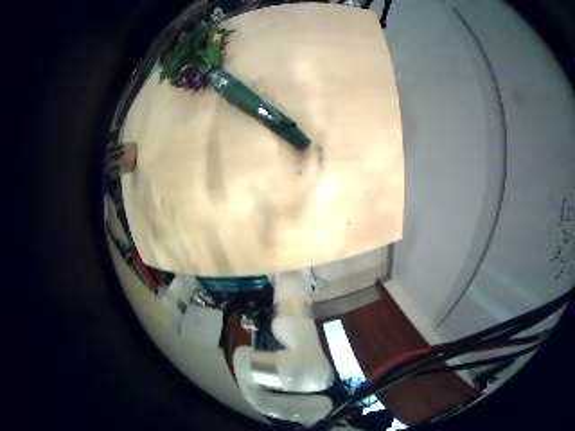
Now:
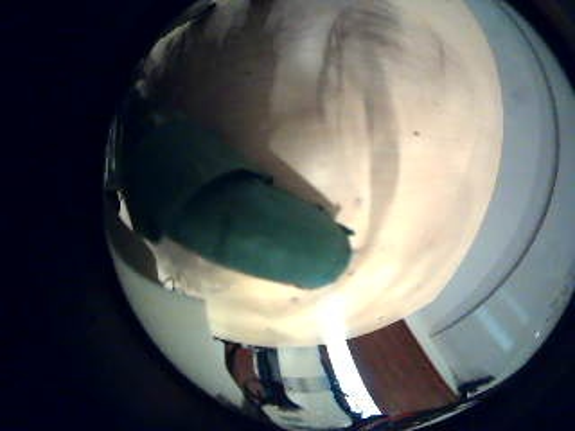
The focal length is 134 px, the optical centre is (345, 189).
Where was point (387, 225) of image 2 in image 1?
[330, 143]
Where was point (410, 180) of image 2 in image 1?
[334, 131]
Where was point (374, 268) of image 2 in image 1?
[329, 160]
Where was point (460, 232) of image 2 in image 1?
[376, 160]
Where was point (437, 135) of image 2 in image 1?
[341, 120]
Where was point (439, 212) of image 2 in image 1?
[351, 143]
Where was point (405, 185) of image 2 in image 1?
[333, 132]
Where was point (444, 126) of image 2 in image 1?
[344, 117]
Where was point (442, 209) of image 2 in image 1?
[352, 142]
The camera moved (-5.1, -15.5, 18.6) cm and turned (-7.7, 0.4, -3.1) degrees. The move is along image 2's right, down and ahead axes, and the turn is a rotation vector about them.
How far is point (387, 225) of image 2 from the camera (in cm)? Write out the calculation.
In image 1: (330, 143)
Lens distortion: small
Without the rotation = (330, 143) rotated by (7.7, -0.4, 3.1) degrees = (331, 121)
Parallax in y = 121 - 225 = -104 px
Pixels from centre = 121 - 189 = -68 px
Depth = (focal length * move down - pixels from centre * move ahead) / parallax = (134 * (-15.5) - (-68) * 18.6) / (-104) = (-2077 - (-1264.8)) / (-104) = -812.2 / (-104) = 7.8 cm
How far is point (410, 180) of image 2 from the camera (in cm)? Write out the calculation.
In image 1: (334, 131)
Lens distortion: small
Without the rotation = (334, 131) rotated by (7.7, -0.4, 3.1) degrees = (336, 108)
Parallax in x = 336 - 410 = -74 px
Pixels from centre = 336 - 345 = -9 px
Depth = (focal length * move right - pixels from centre * move ahead) / parallax = (134 * (-5.1) - (-9) * 18.6) / (-74) = (-683.4 - (-167.4)) / (-74) = -516 / (-74) = 7.0 cm
